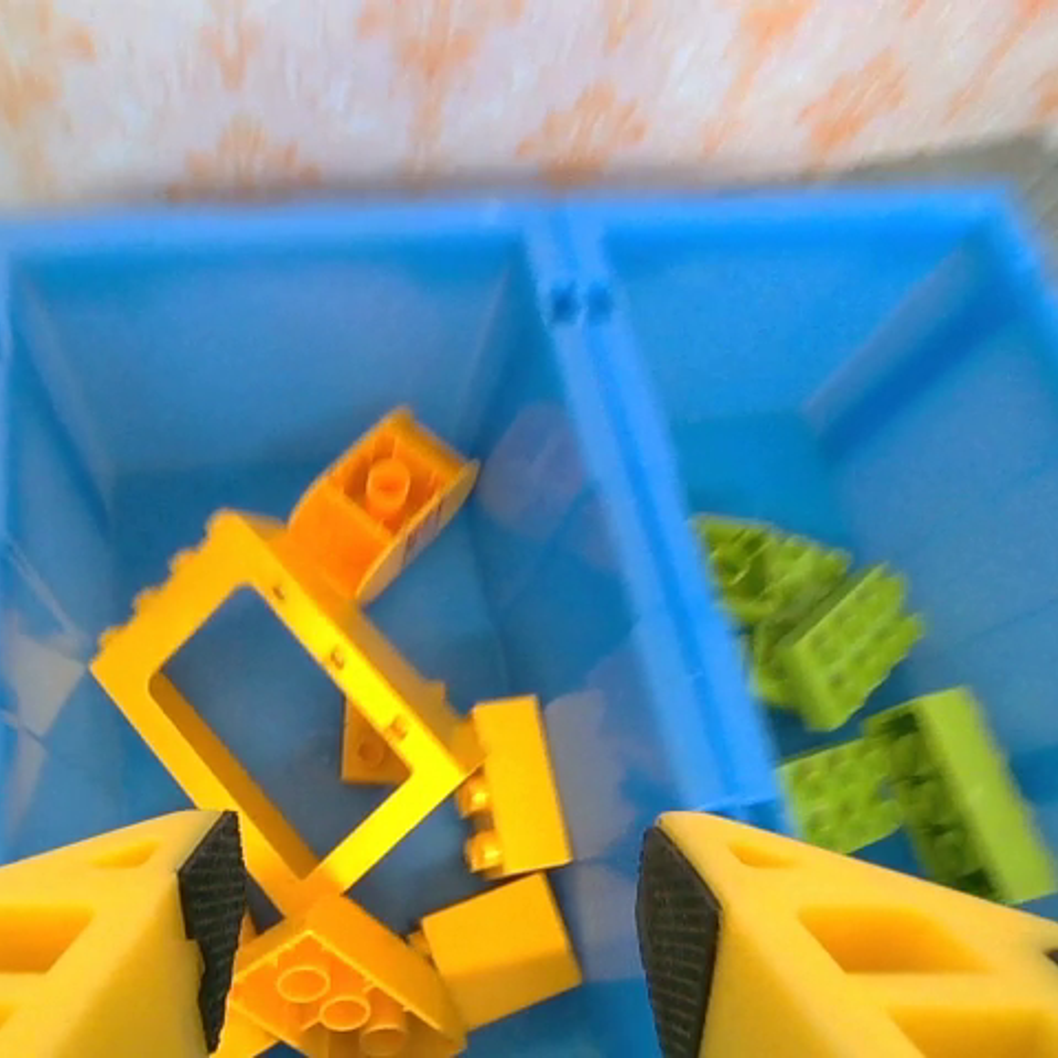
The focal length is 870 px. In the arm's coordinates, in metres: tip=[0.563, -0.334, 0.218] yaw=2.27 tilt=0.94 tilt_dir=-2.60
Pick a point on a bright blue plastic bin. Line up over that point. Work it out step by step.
Bright blue plastic bin: pixel (265, 221)
Going straight down, the gripper lands at: (339, 922)
Gap right in the picture ≈ -0.031 m
Gap up in the picture ≈ 0.163 m
Picture right, in the arm's axes = (cos(yaw), sin(yaw)) = (cos(2.27), sin(2.27)) = (-0.644, 0.765)
Picture up, in the arm's axes = (-sin(yaw), cos(yaw)) = (-0.765, -0.644)
Move = gap right × picture right + gap up × picture up = -0.031 × (-0.644, 0.765) + 0.163 × (-0.765, -0.644) = (-0.105, -0.129) m
Goal = tip + move = (0.563, -0.334) + (-0.105, -0.129) = (0.458, -0.463) m
Distance to move = √((-0.105)² + (-0.129)²) = 0.166 m
Lined up already (within 0.02 m)? 0.166 ≥ 0.02, so no
